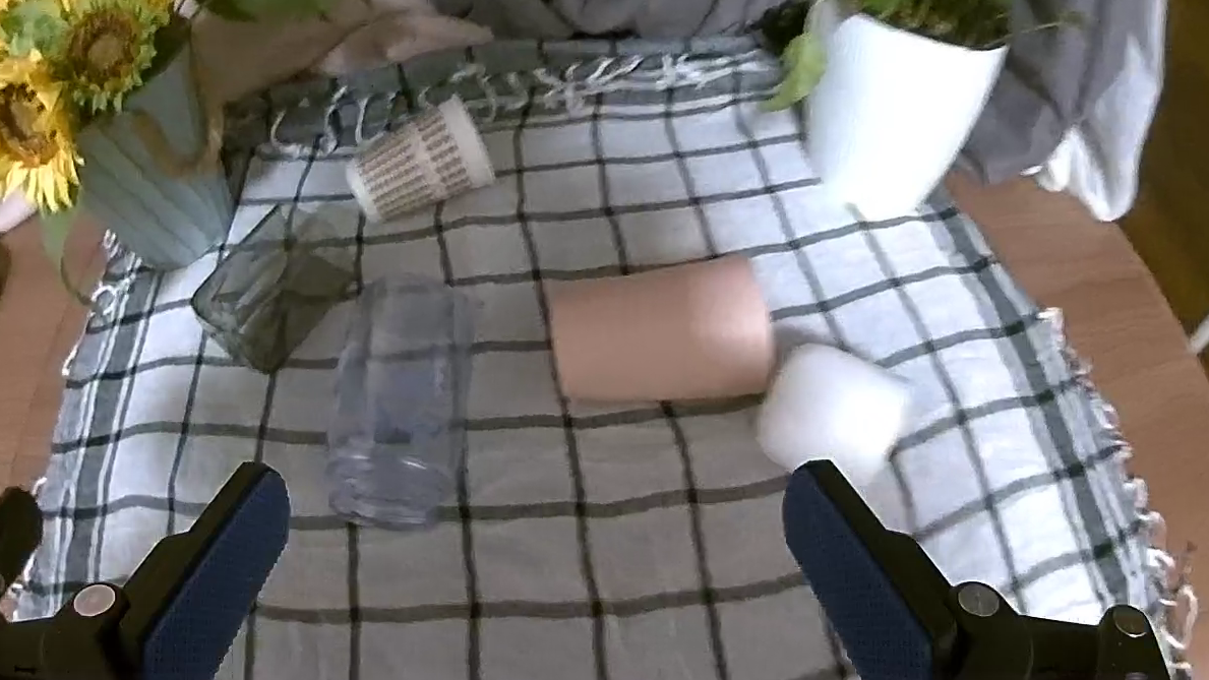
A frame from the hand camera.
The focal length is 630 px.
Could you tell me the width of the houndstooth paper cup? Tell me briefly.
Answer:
Close to 5.9 cm.
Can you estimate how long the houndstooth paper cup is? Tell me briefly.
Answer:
It comes to about 9.6 cm.
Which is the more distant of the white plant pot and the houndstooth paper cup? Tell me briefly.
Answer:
It's the houndstooth paper cup.
